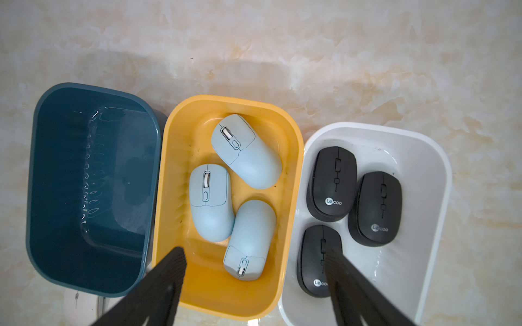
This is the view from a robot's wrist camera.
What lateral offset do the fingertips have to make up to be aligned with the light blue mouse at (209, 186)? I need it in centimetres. left by 6.5
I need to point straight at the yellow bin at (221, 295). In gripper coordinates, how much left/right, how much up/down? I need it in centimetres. left by 4.6; down by 17.5
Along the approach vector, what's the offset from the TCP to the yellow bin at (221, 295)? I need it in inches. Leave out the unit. 3.1
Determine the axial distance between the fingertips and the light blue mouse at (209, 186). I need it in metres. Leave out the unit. 0.142
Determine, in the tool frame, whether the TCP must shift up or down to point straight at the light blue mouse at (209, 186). down
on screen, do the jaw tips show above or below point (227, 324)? above
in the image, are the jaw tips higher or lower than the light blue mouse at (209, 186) lower
